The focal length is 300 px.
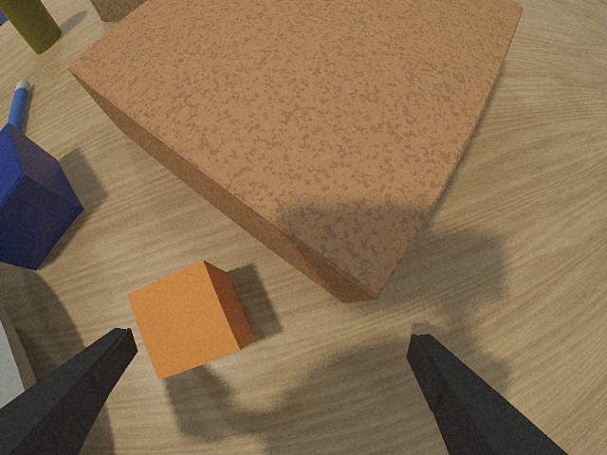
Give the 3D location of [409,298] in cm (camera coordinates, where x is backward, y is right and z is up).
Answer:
(-10.7, 4.0, -2.7)

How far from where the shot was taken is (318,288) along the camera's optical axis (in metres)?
0.108

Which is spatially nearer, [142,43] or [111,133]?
[142,43]

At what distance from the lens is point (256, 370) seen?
0.100 m

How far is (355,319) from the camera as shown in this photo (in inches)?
4.14

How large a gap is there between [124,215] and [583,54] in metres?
0.387

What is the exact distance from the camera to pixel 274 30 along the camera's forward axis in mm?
79

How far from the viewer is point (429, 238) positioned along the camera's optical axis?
0.373 ft

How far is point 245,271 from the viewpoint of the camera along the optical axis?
11.0 centimetres

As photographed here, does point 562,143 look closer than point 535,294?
No

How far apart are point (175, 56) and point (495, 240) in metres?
0.142

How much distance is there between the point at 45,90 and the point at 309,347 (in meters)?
0.233

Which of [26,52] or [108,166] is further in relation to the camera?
[26,52]

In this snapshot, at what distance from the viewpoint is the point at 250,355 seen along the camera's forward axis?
10.1cm

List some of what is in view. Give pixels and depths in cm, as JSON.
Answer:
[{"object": "box", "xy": [307, 115], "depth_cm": 7.0}, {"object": "cube", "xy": [190, 318], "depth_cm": 7.8}, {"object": "cylinder", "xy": [40, 27], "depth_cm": 13.3}, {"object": "block", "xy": [31, 201], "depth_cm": 8.5}]

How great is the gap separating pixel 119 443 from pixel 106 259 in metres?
0.082

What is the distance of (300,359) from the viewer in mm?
101

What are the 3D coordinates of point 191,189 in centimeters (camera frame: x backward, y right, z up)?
(-11.8, -4.7, 1.6)
